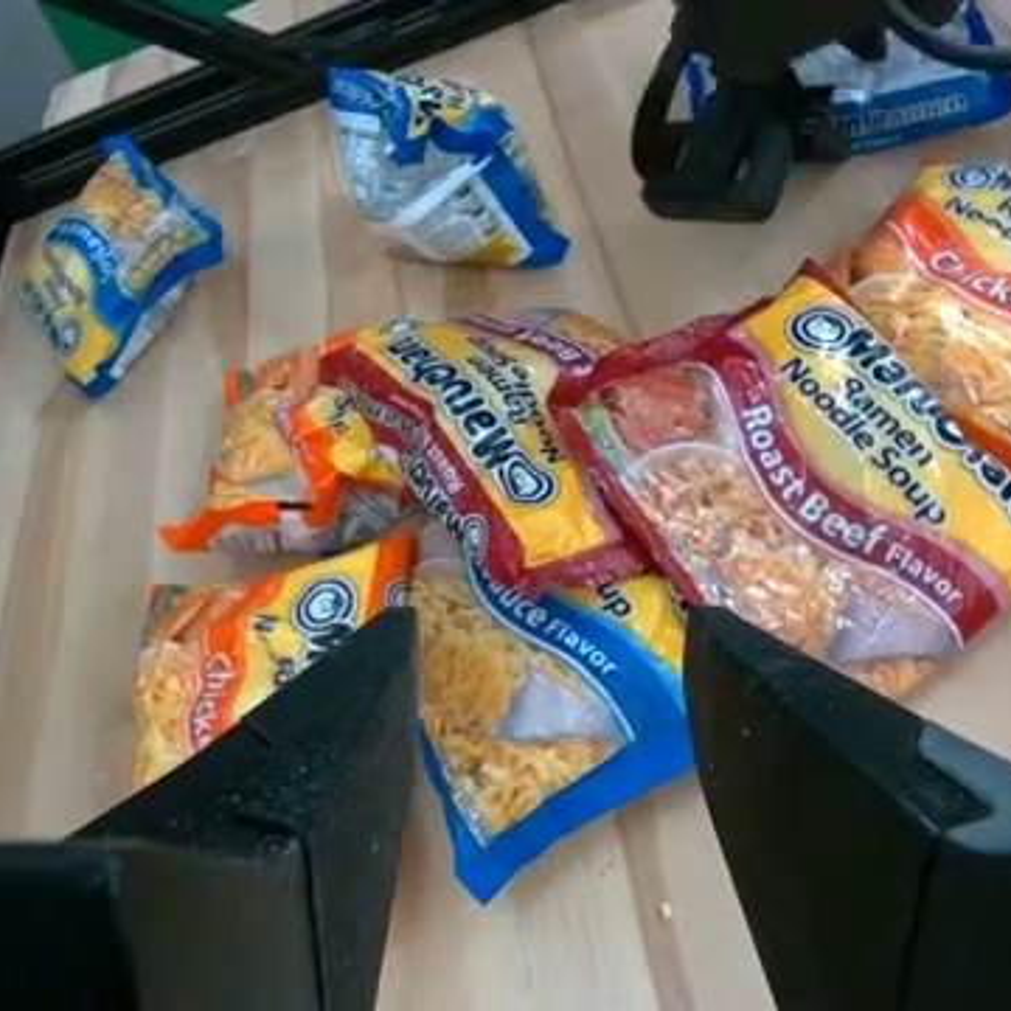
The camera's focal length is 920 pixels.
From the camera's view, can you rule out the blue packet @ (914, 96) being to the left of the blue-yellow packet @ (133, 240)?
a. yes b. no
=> a. yes
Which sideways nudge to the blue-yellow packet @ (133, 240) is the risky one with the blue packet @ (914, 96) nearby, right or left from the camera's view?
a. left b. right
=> b. right
